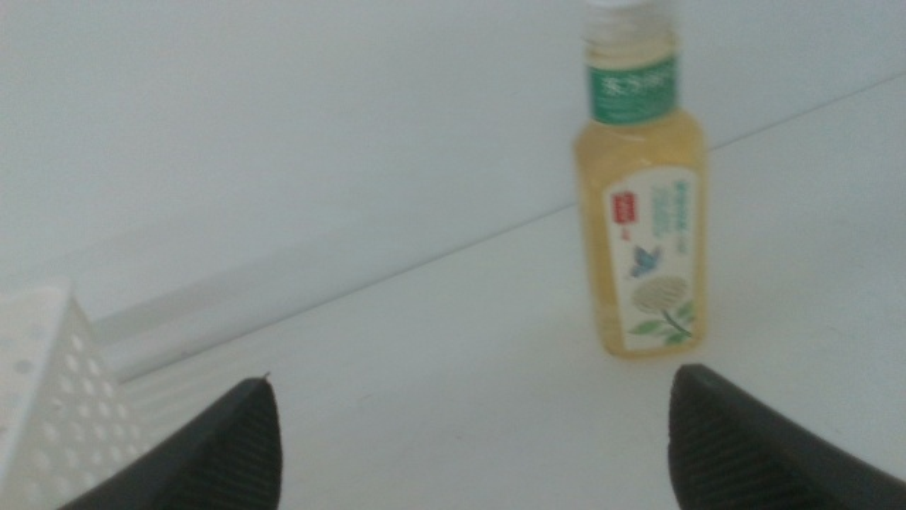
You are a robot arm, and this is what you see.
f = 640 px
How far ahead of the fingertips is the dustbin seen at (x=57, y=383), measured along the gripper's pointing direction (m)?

0.137 m

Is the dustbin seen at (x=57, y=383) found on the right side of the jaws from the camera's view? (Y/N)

N

